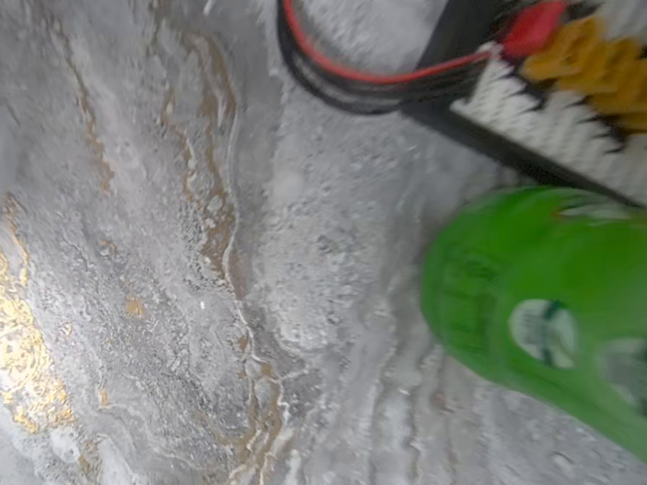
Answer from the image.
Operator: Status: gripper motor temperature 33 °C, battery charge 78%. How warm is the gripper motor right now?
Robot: 33 °C
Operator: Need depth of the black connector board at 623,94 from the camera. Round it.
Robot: In camera coordinates, the black connector board at 623,94 has a depth of 8 inches.
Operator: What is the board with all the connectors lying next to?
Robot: It is lying next to a green bottle.
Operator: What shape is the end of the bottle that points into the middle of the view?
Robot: It is rounded.
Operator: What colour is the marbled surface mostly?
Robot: Mostly grey
